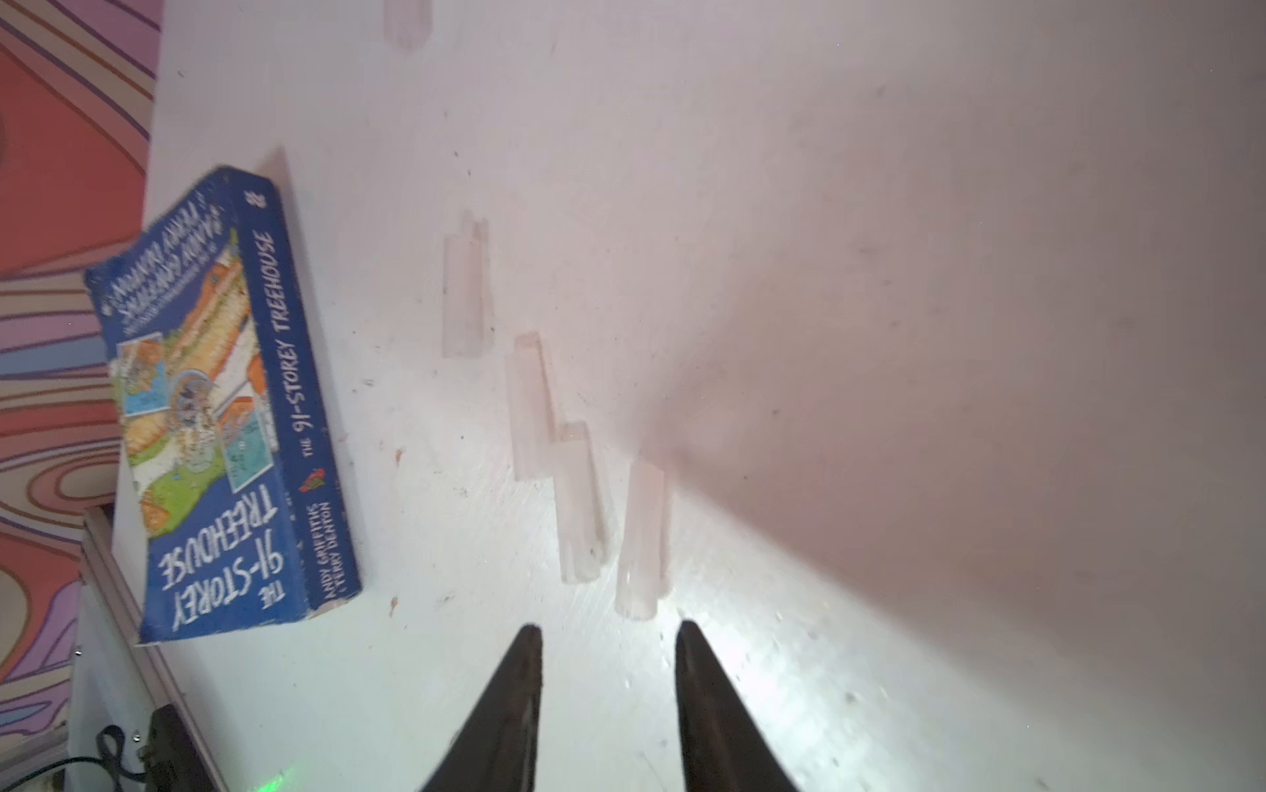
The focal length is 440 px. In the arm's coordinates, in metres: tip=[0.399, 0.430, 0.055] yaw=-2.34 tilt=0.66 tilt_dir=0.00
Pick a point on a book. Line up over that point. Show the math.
Book: pixel (195, 301)
Where the gripper would land: (679, 577)
Error right in the picture ≈ -0.236 m
Error up in the picture ≈ 0.092 m
Picture right, in the arm's axes = (cos(yaw), sin(yaw)) = (cos(-2.34), sin(-2.34)) = (-0.696, -0.718)
Picture up, in the arm's axes = (-sin(yaw), cos(yaw)) = (0.718, -0.696)
Move = error right · picture right + error up · picture up = -0.236 · (-0.696, -0.718) + 0.092 · (0.718, -0.696) = (0.230, 0.105) m
New position = tip + move = (0.399, 0.430) + (0.230, 0.105) = (0.629, 0.535) m
Length of the move = √(0.230² + 0.105²) = 0.253 m
Lined up already (within 0.02 m)? 0.253 ≥ 0.02, so no
